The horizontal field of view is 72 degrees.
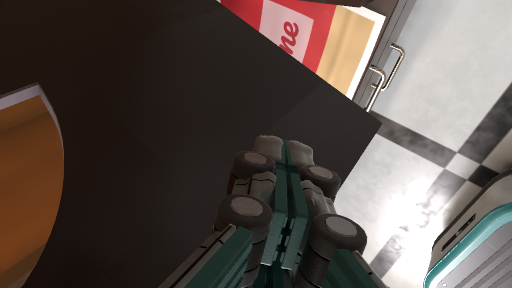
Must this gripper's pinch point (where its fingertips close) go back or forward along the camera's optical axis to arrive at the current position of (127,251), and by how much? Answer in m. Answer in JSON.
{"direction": "forward", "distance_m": 0.025}

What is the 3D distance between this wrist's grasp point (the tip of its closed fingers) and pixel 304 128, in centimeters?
14.3

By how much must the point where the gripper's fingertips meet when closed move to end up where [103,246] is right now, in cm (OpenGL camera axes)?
(-8.0, -2.4, -2.3)

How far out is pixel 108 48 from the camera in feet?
0.846

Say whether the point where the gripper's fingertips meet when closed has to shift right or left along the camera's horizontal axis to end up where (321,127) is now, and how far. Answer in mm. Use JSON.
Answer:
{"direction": "right", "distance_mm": 47}

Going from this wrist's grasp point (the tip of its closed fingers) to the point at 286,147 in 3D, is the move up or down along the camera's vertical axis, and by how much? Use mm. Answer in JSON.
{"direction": "up", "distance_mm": 24}

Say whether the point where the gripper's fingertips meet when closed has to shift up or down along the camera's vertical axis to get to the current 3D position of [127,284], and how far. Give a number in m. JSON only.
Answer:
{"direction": "down", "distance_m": 0.039}

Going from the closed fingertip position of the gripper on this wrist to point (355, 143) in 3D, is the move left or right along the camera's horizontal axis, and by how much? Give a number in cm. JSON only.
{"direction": "right", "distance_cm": 7.5}

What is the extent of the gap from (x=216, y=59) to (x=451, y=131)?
0.760 metres

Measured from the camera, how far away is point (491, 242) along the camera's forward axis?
72.8cm

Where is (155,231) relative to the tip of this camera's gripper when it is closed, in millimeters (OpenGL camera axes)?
(-59, -20, -37)

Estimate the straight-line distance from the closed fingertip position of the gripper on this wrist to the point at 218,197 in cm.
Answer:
7.0

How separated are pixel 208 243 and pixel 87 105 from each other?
0.171 meters

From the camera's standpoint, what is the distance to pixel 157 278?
169mm

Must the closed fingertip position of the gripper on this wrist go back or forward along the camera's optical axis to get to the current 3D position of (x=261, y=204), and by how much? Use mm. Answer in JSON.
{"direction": "back", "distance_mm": 51}

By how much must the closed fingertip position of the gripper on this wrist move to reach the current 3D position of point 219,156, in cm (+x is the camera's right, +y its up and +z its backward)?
(-3.1, 1.7, -8.4)

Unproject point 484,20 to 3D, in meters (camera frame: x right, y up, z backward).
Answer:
(0.464, 0.251, -0.719)

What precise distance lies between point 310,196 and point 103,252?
0.369ft

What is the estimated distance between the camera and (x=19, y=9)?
250 mm

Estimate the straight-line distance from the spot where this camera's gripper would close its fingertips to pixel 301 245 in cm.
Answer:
3.7
